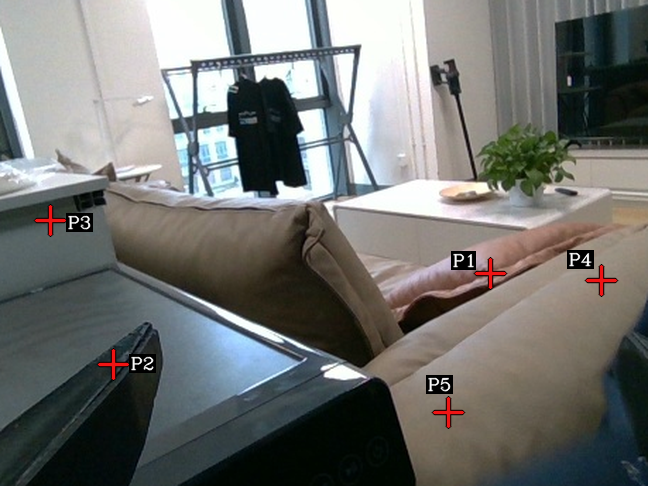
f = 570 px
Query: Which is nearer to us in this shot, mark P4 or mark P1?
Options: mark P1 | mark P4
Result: mark P4
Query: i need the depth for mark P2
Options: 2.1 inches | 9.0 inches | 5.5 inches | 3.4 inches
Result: 3.4 inches
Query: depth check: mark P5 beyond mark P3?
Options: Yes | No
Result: No
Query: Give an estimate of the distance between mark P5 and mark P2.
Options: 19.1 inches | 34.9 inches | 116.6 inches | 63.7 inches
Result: 19.1 inches
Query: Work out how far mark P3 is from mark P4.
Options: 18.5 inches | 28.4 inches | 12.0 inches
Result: 28.4 inches
